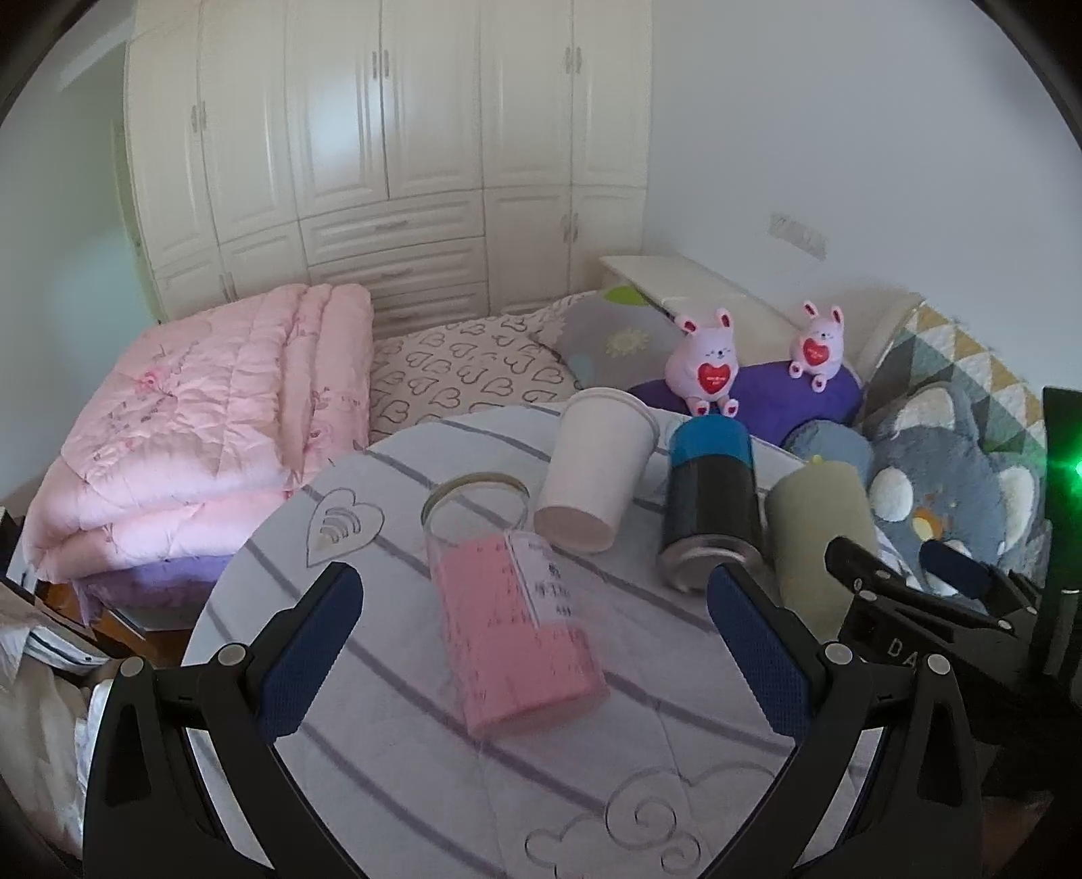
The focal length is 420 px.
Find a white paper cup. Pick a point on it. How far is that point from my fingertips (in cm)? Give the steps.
Where the fingertips would meet: at (530, 553), depth ≈ 13.1 cm
White paper cup: at (594, 470), depth ≈ 24.7 cm
Ahead = object depth - fingertip depth = 24.7 - 13.1 = 11.6 cm
Right of the fingertips ≈ 3.8 cm
Down from the fingertips ≈ -1.9 cm
Total distance = √(ahead² + right² + down²) = √(11.6² + 3.8² + (-1.9)²) = 12.4 cm
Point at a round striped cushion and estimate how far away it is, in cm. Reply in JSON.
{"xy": [406, 778], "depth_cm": 15.2}
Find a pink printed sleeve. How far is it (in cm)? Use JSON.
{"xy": [517, 609], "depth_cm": 16.8}
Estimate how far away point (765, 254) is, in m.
1.143
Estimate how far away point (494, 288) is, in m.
1.808
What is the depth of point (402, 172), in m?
1.364
